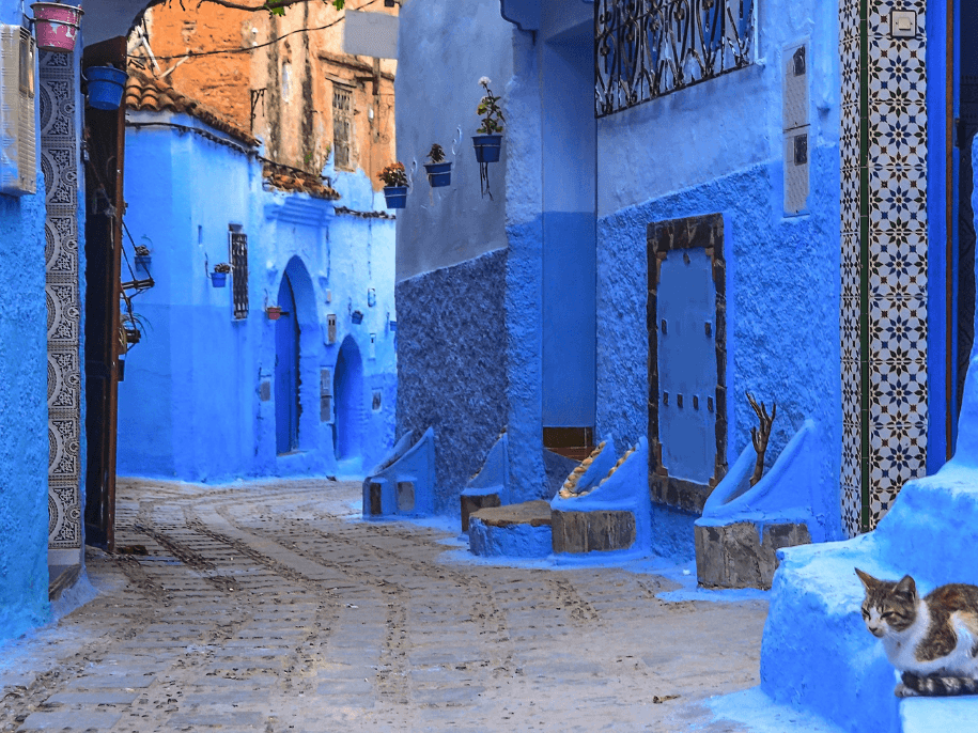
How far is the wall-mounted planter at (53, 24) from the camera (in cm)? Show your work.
Edge pixels: (33, 12), (83, 12)
Physical span ≈ 25.6 cm
Span in the image = 83 - 33 = 50 px
Focal length ≈ 1470 px
Depth = focal length × physical span / span in the image = 1470 × 25.6 / 50 = 752.6 cm
